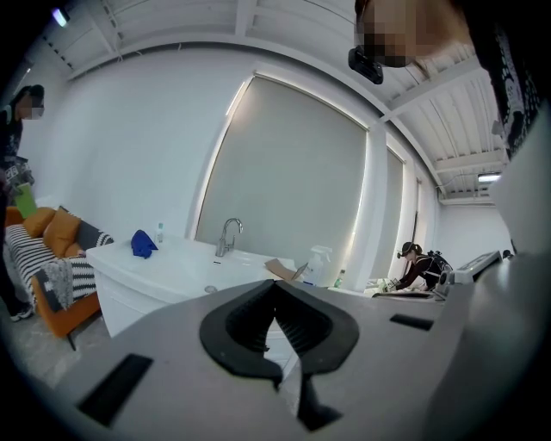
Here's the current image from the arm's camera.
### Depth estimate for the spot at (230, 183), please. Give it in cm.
About 99 centimeters

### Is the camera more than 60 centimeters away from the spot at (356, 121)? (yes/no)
Yes

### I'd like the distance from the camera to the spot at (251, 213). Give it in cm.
About 104 centimeters

